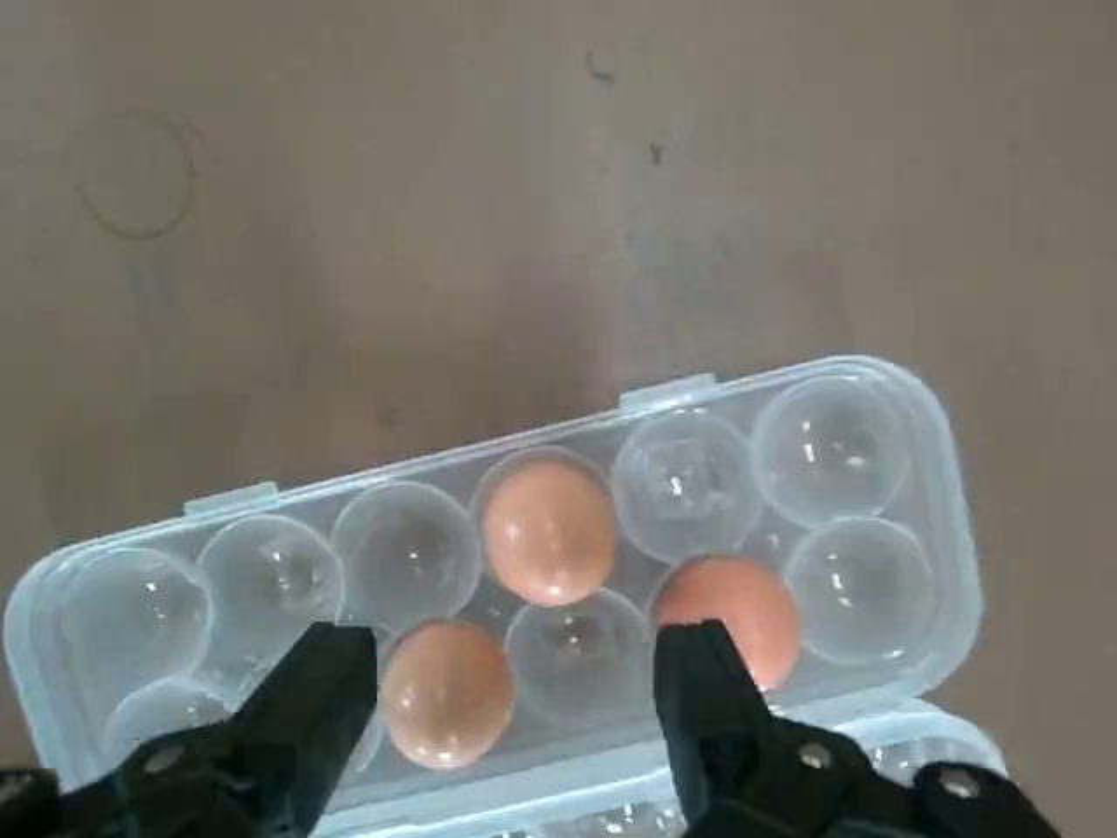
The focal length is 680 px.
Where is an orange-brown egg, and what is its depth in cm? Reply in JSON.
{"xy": [548, 524], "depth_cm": 20.2}
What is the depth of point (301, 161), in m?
0.241
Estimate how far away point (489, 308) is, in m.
0.243
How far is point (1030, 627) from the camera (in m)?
0.248
